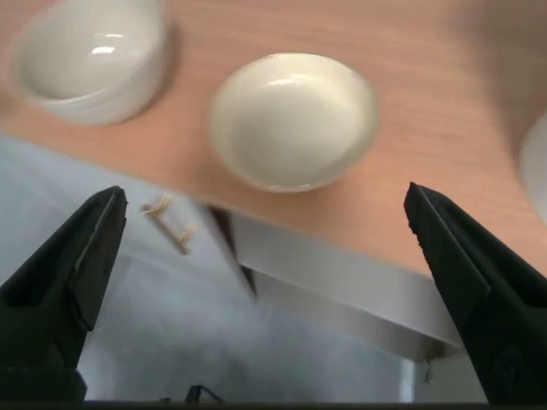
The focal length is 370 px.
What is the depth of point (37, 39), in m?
0.369
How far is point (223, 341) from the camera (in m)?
1.025
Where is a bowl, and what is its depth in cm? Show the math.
Pixel: (293, 120)
Edge pixels: (210, 123), (376, 123)
Span in the image = 376 - 210 = 166 px
Actual span ≈ 14.6 cm
Depth = focal length * actual span / span in the image = 370 * 14.6 / 166 = 32.5 cm
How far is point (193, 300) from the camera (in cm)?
107.9
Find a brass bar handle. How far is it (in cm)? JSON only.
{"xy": [154, 212], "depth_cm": 44.5}
